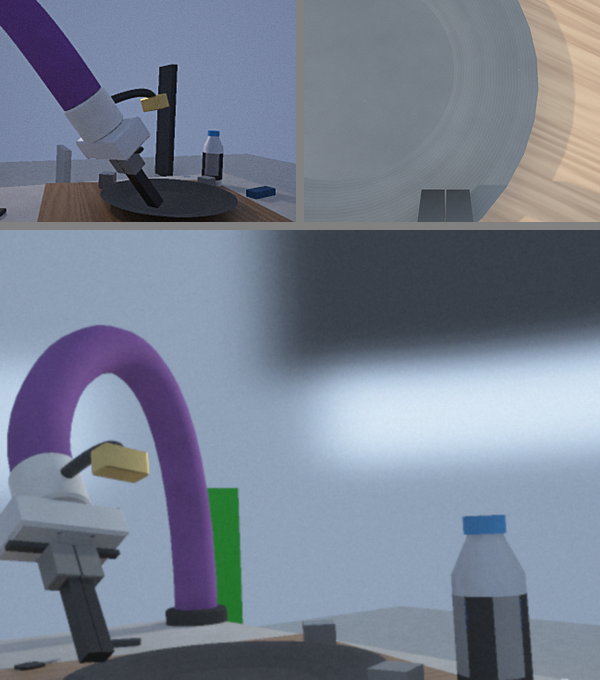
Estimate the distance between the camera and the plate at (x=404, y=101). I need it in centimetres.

That's 18.2 cm.

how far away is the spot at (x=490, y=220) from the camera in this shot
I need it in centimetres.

Approximately 17.5 cm.

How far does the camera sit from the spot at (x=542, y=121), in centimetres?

Estimated at 19.8 cm.

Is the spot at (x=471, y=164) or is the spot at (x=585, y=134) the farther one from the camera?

The spot at (x=585, y=134) is the farther one.

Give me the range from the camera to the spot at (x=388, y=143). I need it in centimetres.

It's roughly 17.3 cm from the lens.

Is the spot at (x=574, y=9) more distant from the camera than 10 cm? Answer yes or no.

Yes

